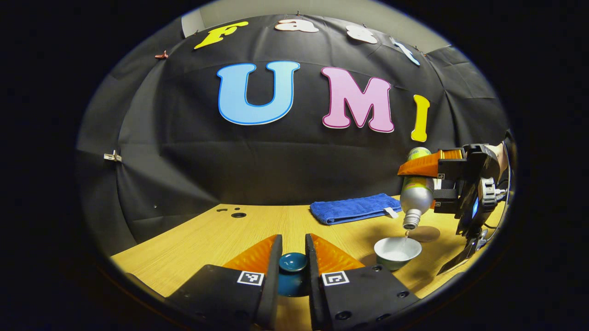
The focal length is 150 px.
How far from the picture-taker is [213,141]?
516mm

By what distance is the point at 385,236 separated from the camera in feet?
0.903

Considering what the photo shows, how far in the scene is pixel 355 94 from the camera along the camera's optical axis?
507 millimetres

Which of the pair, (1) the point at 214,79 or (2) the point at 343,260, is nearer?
(2) the point at 343,260

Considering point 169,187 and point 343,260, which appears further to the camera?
point 169,187

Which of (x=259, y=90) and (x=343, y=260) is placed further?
(x=259, y=90)

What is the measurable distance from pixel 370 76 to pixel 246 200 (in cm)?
86.9

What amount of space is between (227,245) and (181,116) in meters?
0.593

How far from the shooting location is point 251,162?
1.829ft

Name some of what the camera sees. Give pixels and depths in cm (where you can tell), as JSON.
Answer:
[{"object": "water bottle", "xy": [416, 188]}, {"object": "wooden table", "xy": [207, 239], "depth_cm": 27.0}, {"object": "dark teal teacup lid", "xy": [293, 264], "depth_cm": 9.3}, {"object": "folded blue towel", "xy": [352, 207], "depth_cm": 47.5}, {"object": "round brown coaster", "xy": [425, 233]}]

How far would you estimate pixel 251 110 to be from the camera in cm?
49.6

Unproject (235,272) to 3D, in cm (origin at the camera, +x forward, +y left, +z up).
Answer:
(5.9, 3.3, -6.7)

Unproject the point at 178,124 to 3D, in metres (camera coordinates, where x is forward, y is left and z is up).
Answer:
(0.468, 0.495, 0.220)

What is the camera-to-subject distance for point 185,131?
484 mm

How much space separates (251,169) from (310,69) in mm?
535

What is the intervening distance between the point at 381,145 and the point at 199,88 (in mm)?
858

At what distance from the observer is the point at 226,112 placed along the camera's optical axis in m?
0.487

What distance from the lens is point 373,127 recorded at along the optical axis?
1.807ft
